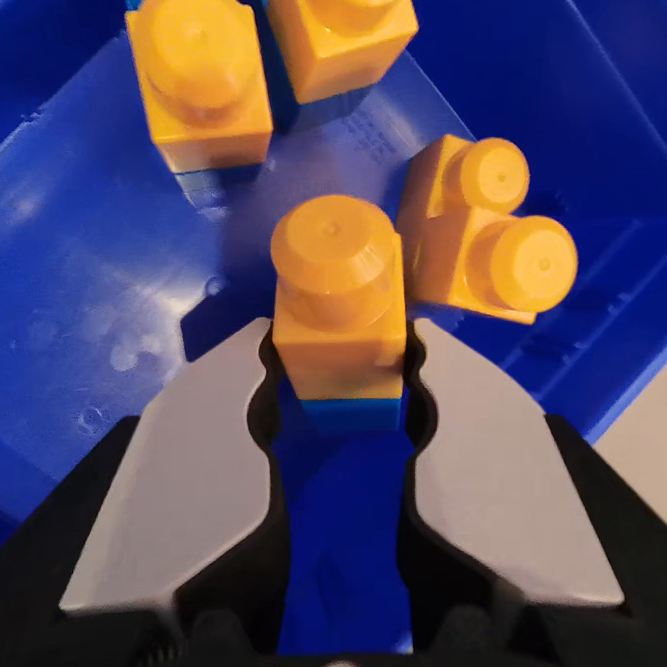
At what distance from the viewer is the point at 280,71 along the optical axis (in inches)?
6.87

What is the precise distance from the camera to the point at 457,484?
0.254 ft

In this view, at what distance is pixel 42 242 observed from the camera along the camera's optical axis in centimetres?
19.7

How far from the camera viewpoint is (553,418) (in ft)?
0.30

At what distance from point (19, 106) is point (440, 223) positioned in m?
0.15

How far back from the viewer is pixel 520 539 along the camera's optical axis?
6.8 centimetres

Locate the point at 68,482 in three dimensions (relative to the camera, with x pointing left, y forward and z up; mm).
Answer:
(43, 80, -24)

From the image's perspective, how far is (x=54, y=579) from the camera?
0.07m

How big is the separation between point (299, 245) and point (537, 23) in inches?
4.97

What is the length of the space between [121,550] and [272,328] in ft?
0.20

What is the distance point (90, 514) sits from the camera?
74 mm

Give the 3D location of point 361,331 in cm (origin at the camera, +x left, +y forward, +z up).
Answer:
(-0.7, 11.4, 0.0)

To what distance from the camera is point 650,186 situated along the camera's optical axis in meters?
0.17

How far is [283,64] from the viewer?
0.17 metres

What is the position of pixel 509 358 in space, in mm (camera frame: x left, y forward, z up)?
(-69, 187, -10)
